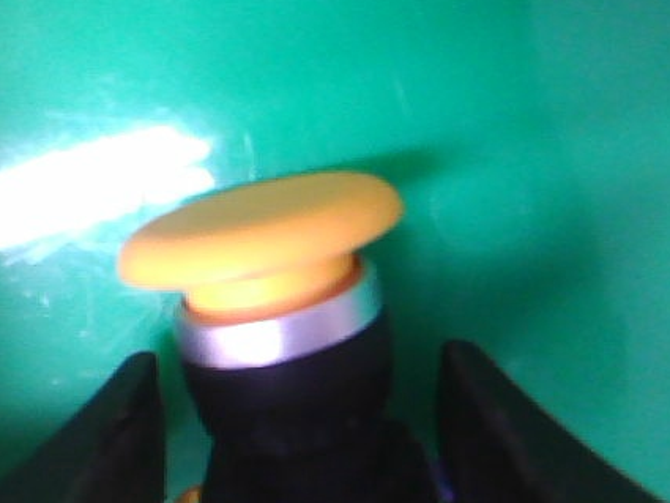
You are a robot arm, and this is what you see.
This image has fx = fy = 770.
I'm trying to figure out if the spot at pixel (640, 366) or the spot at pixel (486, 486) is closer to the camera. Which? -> the spot at pixel (486, 486)
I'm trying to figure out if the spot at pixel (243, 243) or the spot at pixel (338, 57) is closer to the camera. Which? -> the spot at pixel (243, 243)
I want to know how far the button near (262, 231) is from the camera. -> around 9.2 cm
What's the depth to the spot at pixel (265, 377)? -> around 9.4 cm
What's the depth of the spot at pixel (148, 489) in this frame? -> around 7.8 cm
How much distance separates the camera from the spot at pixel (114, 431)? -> around 8.9 cm
